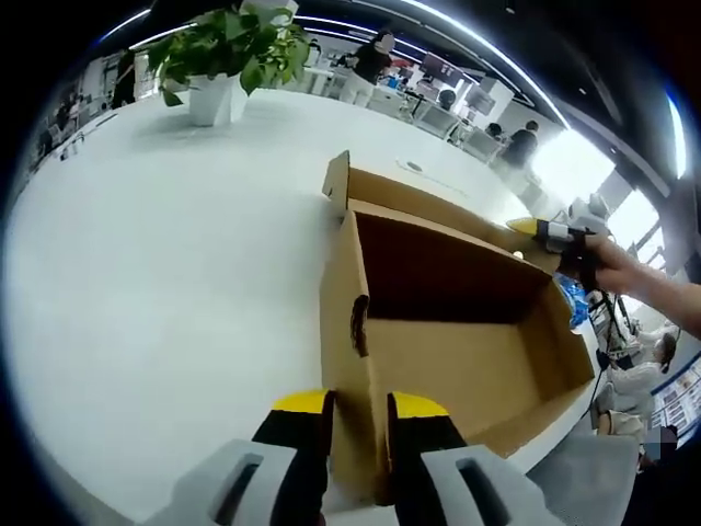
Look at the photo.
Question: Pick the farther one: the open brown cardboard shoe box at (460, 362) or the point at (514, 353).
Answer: The point at (514, 353).

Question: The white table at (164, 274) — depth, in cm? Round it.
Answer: 15 cm.

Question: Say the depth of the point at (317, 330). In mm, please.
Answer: 182 mm.

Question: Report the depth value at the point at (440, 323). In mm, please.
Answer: 204 mm.

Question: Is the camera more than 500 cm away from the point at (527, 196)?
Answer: No.

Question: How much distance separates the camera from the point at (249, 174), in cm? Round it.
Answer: 27 cm.

